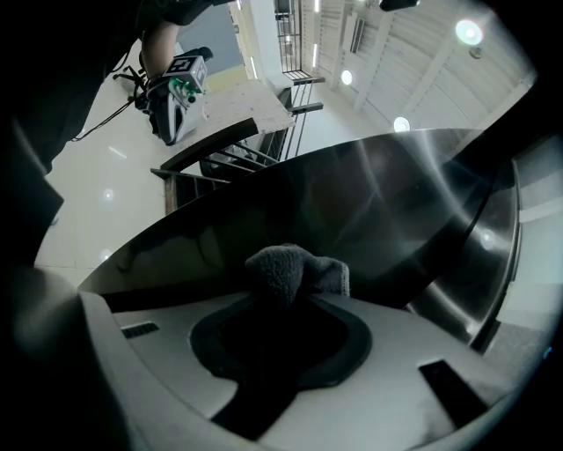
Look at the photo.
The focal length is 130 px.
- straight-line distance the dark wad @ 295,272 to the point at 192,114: 227.8 cm
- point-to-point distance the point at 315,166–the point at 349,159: 4.6 cm
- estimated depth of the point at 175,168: 122.6 cm
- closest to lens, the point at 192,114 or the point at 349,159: the point at 349,159
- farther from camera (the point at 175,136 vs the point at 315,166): the point at 175,136
